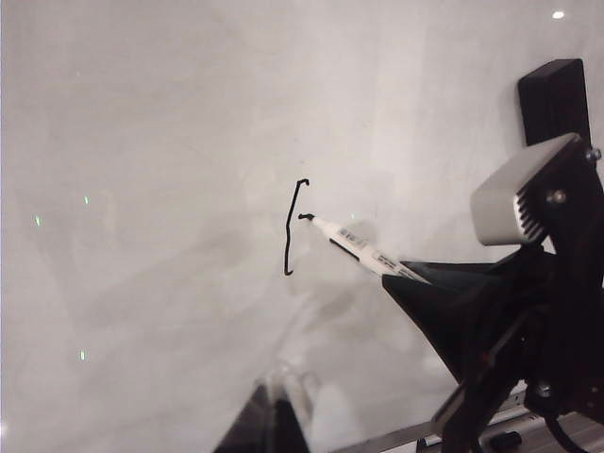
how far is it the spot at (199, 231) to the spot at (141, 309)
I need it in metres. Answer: ~0.066 metres
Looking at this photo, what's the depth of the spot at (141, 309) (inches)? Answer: ~11.5 inches
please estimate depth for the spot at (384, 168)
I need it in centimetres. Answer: ~34.3 centimetres
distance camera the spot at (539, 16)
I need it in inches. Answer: ~14.4 inches
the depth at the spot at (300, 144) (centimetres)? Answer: ~30.8 centimetres
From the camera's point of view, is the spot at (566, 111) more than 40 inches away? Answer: no
